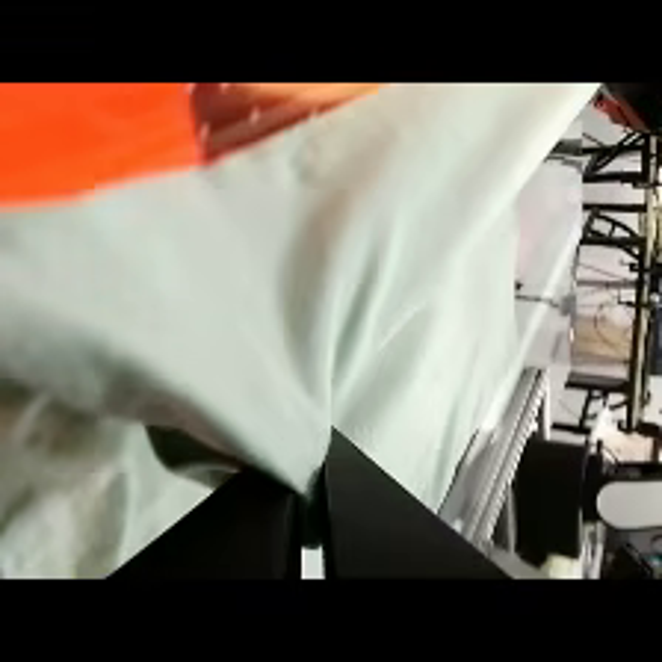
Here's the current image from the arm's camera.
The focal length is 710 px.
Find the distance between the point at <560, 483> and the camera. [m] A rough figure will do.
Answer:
0.80 m or so.
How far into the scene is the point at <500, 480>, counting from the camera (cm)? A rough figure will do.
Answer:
It's about 77 cm away.
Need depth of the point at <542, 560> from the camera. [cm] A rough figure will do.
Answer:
It's about 82 cm away.
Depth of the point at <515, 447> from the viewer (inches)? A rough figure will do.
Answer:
Around 32 in.
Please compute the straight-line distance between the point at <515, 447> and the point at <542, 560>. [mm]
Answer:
roughly 139 mm
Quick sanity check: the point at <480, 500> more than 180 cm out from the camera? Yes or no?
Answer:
No
